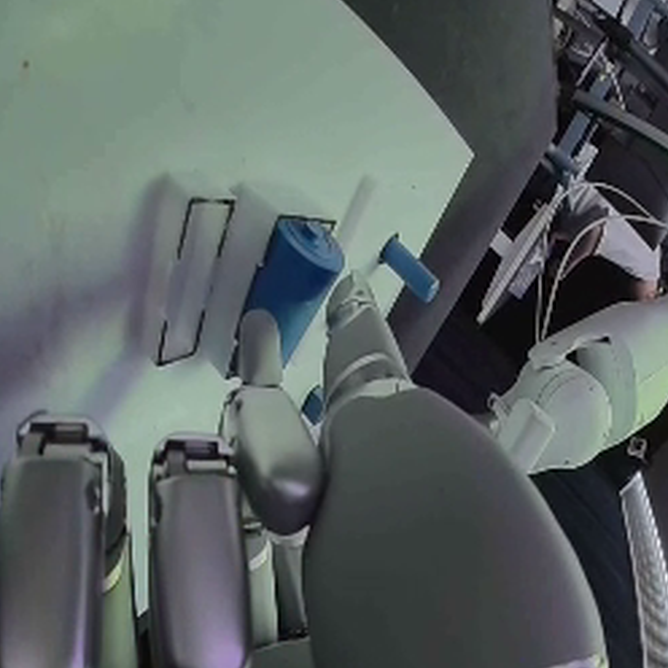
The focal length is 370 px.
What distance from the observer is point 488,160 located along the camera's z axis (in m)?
0.355

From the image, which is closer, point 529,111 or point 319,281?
point 319,281

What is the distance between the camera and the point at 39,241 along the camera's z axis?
7.9cm

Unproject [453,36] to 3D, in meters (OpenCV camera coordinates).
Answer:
(0.067, -0.139, 0.182)

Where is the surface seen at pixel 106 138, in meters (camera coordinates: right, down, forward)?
(-0.059, -0.044, 0.082)

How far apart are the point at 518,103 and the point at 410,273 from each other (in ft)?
0.764

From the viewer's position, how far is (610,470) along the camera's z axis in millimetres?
2223

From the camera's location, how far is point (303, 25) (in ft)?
0.364

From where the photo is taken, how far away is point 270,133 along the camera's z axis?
12.8cm

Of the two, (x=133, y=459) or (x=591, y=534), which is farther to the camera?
(x=591, y=534)

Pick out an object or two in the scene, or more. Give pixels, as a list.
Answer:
- white plate (20,103)

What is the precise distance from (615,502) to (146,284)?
9.842 ft

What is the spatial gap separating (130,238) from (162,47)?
0.154ft

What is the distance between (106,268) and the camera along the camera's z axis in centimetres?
10.2

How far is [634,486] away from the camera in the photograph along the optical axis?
81.90 inches

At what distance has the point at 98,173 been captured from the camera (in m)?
0.085

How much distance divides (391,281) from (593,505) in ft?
7.755

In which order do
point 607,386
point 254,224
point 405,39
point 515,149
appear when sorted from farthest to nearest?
point 515,149 → point 607,386 → point 405,39 → point 254,224
